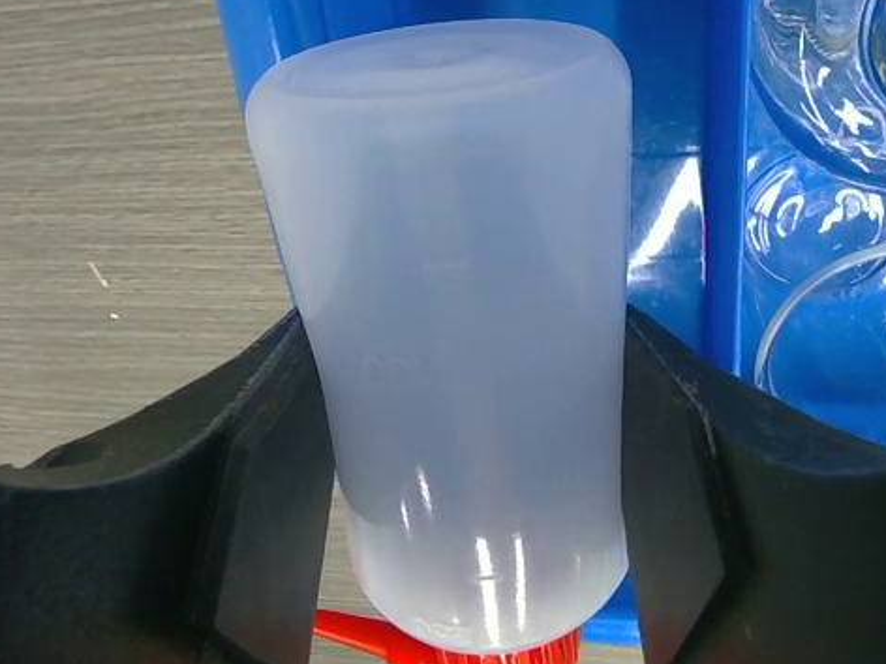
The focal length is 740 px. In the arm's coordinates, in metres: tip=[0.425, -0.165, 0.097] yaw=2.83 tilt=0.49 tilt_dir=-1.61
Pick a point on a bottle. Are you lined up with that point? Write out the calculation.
Bottle: at (449, 312)
Where the gripper would land: (475, 313)
Error right in the image ≈ 0.004 m
Error up in the image ≈ 0.024 m
Image right, in the arm's axes = (cos(yaw), sin(yaw)) = (cos(2.83), sin(2.83)) = (-0.952, 0.307)
Image up, in the arm's axes = (-sin(yaw), cos(yaw)) = (-0.307, -0.952)
Move = error right · image right + error up · image up = 0.004 · (-0.952, 0.307) + 0.024 · (-0.307, -0.952) = (-0.011, -0.022) m
Goal = tip + move = (0.425, -0.165) + (-0.011, -0.022) = (0.414, -0.187) m
Distance to move = √((-0.011)² + (-0.022)²) = 0.025 m
Lined up (within 0.02 m)? 0.025 ≥ 0.02, so no
